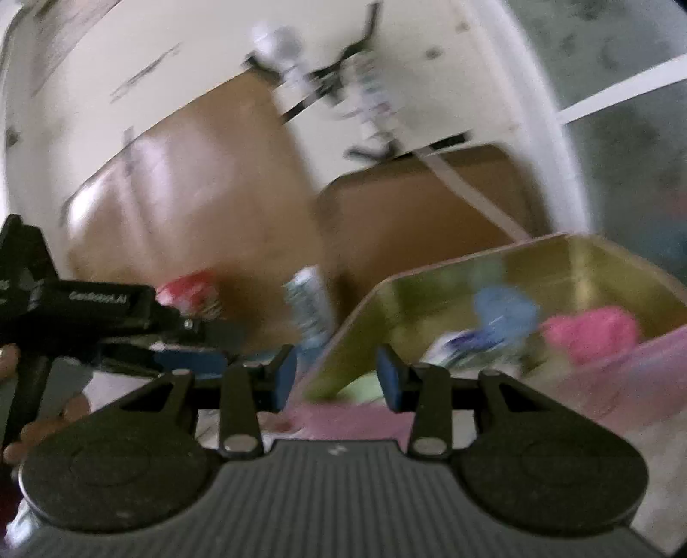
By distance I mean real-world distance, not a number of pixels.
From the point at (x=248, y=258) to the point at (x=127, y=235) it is 14 inches.
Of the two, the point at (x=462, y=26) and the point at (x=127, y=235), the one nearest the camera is the point at (x=462, y=26).
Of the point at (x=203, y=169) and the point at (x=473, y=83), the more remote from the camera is the point at (x=203, y=169).
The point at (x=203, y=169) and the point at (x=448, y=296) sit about 20 inches from each other.
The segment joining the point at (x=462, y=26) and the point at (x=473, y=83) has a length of 5 inches.
